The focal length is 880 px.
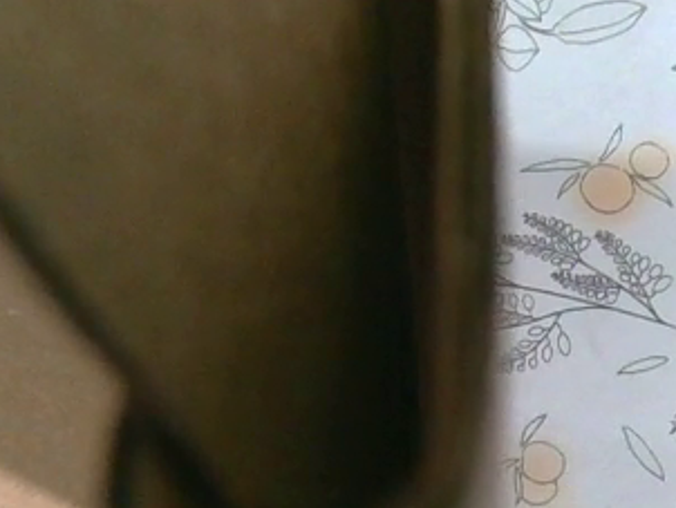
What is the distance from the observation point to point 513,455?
0.181 meters

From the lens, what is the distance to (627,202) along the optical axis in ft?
0.606

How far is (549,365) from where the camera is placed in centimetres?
18.2

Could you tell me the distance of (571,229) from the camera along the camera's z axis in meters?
0.185

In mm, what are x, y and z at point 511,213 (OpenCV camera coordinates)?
(37, -9, 186)

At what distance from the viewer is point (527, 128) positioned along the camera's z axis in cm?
18.7

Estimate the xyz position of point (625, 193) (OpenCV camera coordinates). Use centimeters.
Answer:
(6.2, -1.3, 18.5)

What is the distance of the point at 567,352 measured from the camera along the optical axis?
182mm

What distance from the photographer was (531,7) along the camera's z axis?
0.623ft

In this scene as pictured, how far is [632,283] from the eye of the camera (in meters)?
0.183

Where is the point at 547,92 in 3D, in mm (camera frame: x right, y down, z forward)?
(45, -35, 188)

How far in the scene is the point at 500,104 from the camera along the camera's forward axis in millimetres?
188
